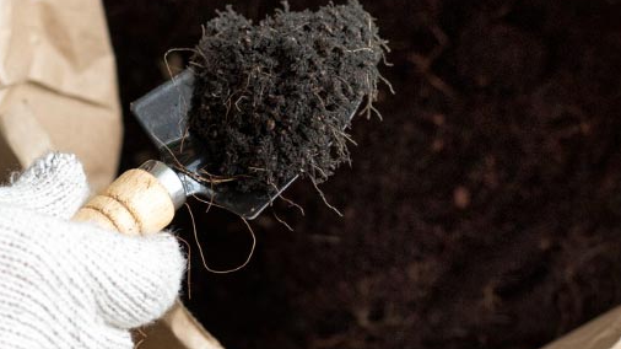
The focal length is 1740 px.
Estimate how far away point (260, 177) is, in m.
0.577
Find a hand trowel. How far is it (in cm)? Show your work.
Location: (247, 114)
Endpoints: (88, 223), (371, 23)
Apparent span = √((371 − 88)² + (223 − 23)²) = 347 px
Physical span ≈ 11.3 cm
Depth = focal length × physical span / apparent span = 1740 × 11.3 / 347 = 56.7 cm
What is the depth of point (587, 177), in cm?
68.6
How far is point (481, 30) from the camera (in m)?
0.692
